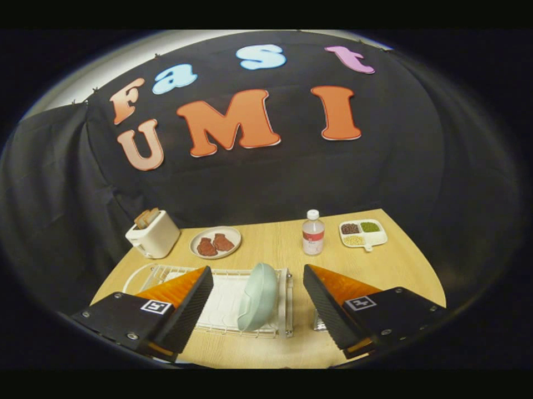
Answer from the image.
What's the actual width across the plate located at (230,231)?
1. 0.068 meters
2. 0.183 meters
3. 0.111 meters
2
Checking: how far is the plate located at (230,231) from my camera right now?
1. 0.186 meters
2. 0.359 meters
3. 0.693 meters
3
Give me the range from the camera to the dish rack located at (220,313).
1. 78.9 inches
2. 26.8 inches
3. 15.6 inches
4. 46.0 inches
3
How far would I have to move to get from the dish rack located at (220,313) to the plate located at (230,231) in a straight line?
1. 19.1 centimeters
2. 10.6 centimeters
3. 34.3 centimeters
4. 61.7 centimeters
3
